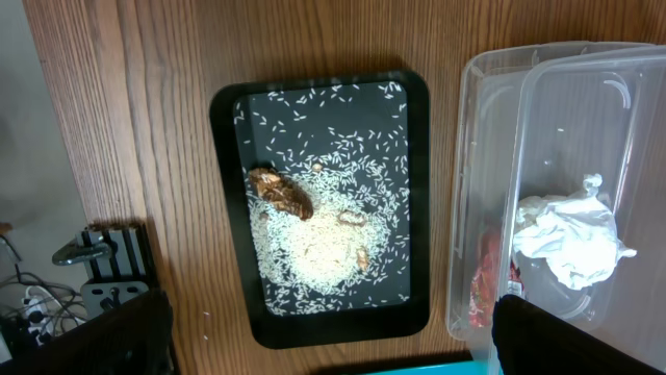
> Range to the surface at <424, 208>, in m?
0.356 m
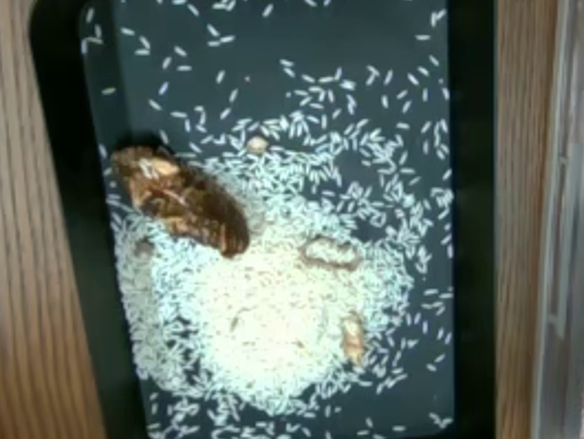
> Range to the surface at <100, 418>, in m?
0.390 m
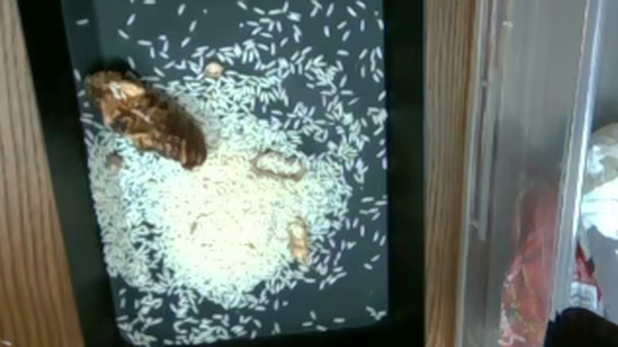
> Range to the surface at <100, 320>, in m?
0.383 m
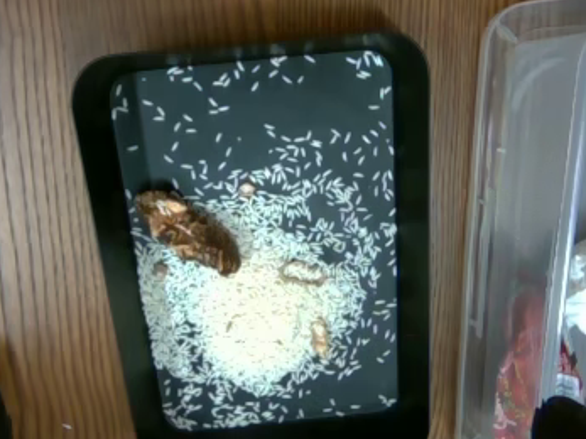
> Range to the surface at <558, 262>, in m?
0.255 m
